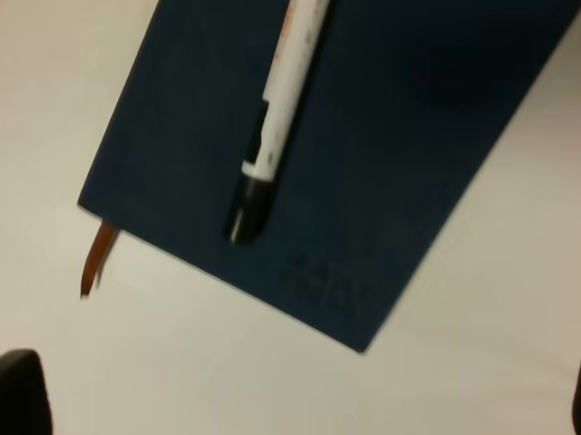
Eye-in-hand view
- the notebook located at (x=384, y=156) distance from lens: 28.0 centimeters
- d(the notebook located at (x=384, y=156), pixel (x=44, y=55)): 16.3 centimeters
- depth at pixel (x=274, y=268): 29.7 centimeters
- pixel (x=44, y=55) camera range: 29.8 centimeters
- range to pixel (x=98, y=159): 29.6 centimeters
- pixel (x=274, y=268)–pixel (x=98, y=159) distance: 9.6 centimeters
